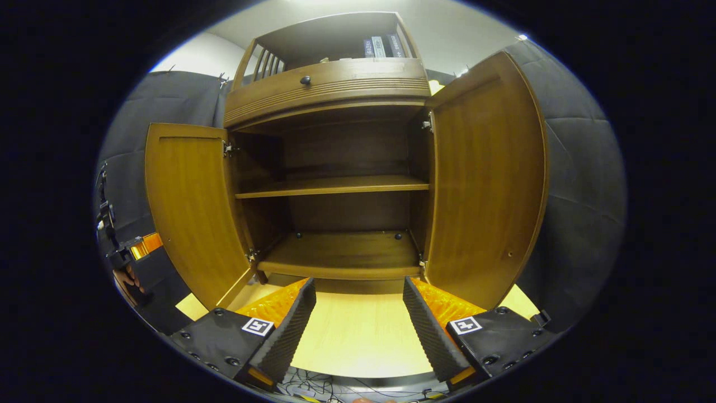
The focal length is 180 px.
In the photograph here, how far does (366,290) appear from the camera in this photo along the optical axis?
499 millimetres

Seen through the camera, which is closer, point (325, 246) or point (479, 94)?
point (479, 94)

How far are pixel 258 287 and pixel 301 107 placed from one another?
0.620m

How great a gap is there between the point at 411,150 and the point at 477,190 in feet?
1.242

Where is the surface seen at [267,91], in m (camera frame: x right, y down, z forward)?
(-0.212, -0.299, 0.289)

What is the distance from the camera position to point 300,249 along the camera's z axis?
579mm

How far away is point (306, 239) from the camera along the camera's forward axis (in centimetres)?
66.0

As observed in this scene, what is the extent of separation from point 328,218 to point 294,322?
25.21 inches

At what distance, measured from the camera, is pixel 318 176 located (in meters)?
0.632

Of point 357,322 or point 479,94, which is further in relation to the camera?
point 357,322

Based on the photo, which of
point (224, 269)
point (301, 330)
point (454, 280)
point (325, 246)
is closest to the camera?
point (301, 330)

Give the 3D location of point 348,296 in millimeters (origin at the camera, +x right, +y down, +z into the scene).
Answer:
(-32, 308, 470)

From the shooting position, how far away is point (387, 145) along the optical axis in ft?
1.907

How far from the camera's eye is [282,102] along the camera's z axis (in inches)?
11.74

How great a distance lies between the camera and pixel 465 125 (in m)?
0.186

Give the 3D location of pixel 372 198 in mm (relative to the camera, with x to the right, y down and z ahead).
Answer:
(53, -30, 678)

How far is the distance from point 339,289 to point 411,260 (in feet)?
0.809

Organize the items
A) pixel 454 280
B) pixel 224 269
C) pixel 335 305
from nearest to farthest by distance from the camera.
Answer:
pixel 454 280 < pixel 224 269 < pixel 335 305

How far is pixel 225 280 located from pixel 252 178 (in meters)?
0.337

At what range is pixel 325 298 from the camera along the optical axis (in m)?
0.463

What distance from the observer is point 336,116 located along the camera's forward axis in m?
0.394

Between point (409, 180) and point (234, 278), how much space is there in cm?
54.9

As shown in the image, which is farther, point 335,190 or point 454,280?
point 335,190
